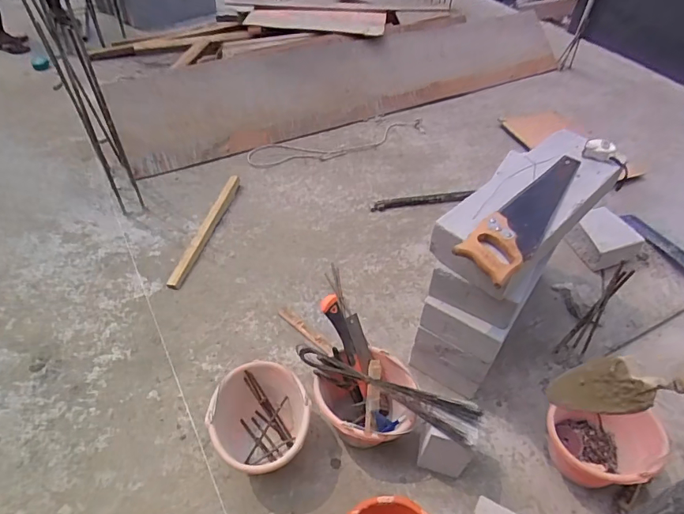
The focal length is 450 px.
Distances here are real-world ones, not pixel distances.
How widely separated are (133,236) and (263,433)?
950 millimetres

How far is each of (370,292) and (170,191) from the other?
0.949 metres

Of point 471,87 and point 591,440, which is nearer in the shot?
point 591,440

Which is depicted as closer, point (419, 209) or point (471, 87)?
point (419, 209)

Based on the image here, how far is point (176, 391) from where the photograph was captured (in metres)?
1.251

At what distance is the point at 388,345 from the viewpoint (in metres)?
1.421

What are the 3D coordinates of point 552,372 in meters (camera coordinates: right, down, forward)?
(0.619, 0.340, 1.332)

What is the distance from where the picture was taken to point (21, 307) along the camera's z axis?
1.442m

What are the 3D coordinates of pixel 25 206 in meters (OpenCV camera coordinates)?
(-1.214, -0.192, 1.738)

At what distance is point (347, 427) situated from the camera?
3.368 feet

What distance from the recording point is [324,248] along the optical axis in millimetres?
1641

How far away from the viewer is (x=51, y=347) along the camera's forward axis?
4.402 ft

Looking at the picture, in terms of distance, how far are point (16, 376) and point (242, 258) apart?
2.409 feet

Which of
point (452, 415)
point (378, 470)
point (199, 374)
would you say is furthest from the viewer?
point (199, 374)

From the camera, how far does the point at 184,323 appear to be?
4.609 ft

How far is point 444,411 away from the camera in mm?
1002

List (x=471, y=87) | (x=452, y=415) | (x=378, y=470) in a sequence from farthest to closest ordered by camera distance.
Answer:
(x=471, y=87), (x=378, y=470), (x=452, y=415)

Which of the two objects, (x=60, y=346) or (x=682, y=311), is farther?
(x=682, y=311)

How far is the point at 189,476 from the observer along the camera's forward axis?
1.106 metres

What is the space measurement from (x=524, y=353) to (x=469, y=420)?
0.461m

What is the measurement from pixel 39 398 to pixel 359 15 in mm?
2176

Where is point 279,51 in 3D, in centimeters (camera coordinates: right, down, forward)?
(-29.0, -95.7, 211.5)

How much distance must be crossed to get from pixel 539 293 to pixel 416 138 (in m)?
0.970
